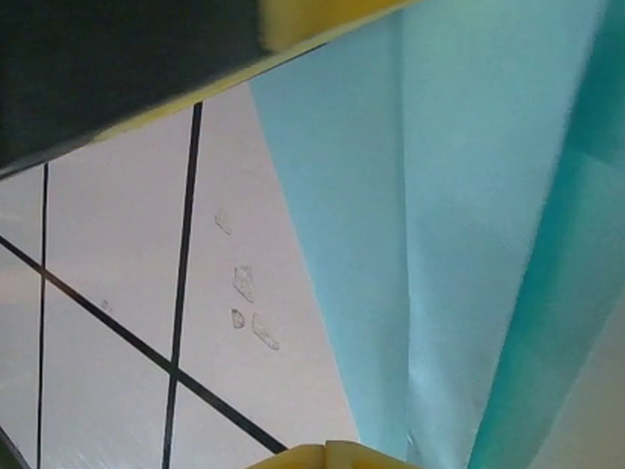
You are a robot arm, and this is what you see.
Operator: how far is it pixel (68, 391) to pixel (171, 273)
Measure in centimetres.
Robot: Roughly 9.7 cm.
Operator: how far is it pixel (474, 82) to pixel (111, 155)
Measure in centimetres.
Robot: Roughly 13.2 cm.
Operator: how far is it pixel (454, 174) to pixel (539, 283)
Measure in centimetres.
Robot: Roughly 2.4 cm.
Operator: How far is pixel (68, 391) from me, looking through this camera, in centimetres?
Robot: Roughly 23.5 cm.
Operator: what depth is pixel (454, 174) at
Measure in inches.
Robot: Roughly 4.2 in.
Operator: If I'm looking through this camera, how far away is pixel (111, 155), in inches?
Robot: Roughly 7.7 in.
